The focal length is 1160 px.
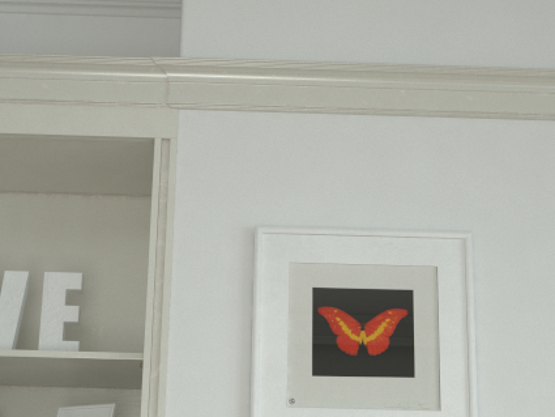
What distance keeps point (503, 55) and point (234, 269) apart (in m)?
0.84

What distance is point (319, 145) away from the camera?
107 inches

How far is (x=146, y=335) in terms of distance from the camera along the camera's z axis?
2.55m

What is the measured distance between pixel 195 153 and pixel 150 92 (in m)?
0.18

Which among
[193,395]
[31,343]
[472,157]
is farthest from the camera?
[31,343]

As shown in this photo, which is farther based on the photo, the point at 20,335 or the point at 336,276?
the point at 20,335

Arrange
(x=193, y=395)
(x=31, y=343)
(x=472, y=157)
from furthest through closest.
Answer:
(x=31, y=343), (x=472, y=157), (x=193, y=395)

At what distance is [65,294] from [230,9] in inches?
31.2

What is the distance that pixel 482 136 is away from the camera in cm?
275

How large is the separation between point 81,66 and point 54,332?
63cm

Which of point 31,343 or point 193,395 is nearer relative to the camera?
point 193,395

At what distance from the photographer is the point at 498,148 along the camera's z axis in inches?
108

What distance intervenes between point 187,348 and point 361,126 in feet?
2.20

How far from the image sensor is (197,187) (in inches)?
105

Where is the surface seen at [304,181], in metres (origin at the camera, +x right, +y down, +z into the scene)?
(0.06, -0.06, 2.69)

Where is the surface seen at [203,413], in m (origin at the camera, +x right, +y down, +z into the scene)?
(-0.16, 0.45, 2.49)

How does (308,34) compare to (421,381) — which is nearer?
(421,381)

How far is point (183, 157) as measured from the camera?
2.70m

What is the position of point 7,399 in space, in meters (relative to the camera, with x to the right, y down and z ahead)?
(-0.68, 0.48, 2.87)

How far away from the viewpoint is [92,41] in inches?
128

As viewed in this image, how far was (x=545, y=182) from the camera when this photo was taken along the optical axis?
8.90 feet

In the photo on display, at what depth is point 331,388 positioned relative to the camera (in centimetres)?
251

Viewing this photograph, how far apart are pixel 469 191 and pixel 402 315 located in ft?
1.14
